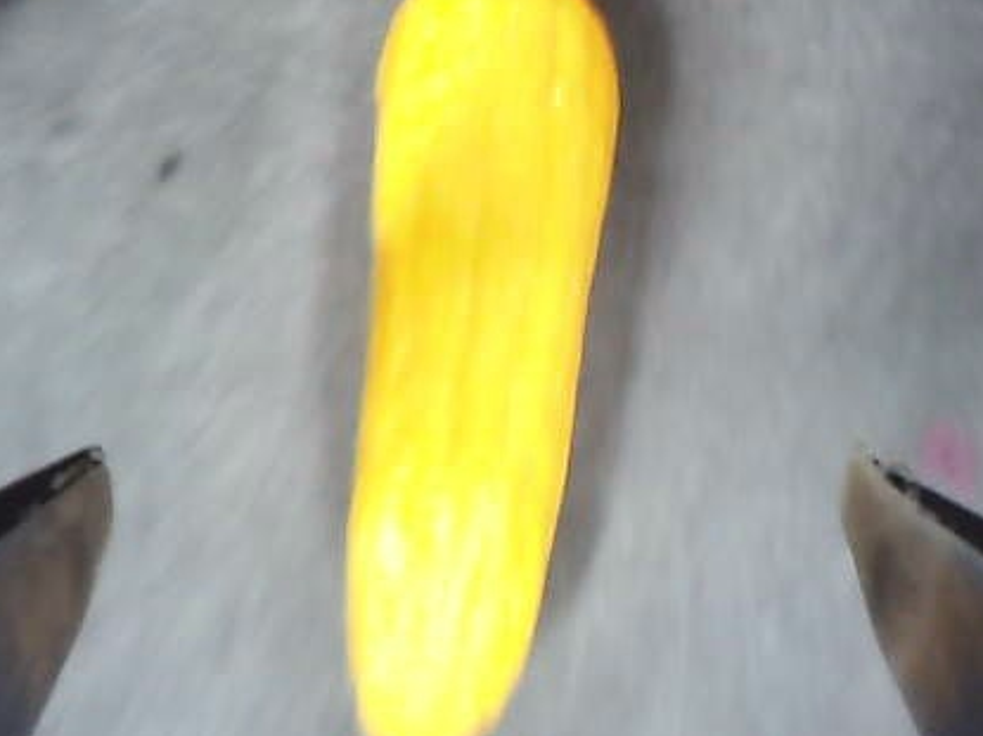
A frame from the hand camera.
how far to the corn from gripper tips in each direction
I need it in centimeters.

0 centimeters left / 0 centimeters up / 4 centimeters forward

